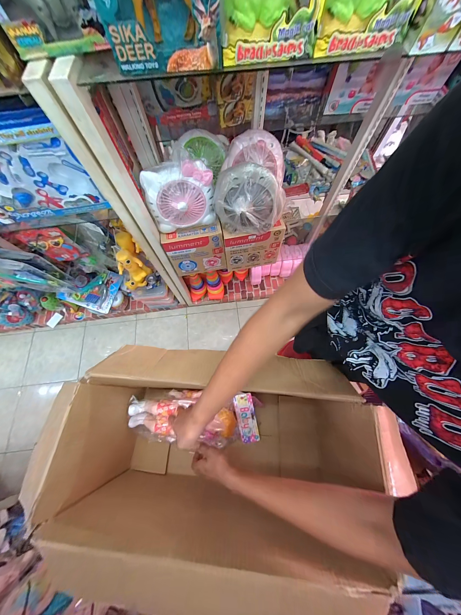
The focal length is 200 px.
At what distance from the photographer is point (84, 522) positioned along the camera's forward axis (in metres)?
0.42

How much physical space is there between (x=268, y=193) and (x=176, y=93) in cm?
58.5

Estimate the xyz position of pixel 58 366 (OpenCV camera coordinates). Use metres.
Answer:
(-1.245, 0.427, 1.467)

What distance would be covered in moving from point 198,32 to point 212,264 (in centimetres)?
74.3

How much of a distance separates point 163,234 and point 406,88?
1149mm

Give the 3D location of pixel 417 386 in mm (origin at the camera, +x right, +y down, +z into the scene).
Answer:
(247, 105, 269)

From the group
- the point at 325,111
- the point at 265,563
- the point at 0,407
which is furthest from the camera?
the point at 0,407

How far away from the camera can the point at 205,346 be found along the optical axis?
4.784 ft

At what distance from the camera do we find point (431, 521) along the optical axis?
0.761 ft

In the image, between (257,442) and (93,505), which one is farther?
(257,442)

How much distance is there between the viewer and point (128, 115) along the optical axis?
70.9 centimetres

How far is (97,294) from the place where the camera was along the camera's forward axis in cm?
140.2

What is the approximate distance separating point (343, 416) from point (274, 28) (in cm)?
85.0

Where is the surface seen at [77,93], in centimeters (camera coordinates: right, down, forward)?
(-32.7, -45.7, 43.4)

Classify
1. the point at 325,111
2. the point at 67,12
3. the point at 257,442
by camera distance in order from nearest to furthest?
the point at 67,12
the point at 257,442
the point at 325,111

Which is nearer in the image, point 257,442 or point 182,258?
point 257,442

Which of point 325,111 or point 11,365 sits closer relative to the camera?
point 325,111

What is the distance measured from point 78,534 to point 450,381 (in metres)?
0.66

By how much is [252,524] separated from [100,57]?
111.0 cm

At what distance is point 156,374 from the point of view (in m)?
0.48

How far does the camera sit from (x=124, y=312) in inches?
59.98

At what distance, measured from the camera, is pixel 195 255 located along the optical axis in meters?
0.98

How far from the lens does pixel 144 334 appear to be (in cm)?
151.9
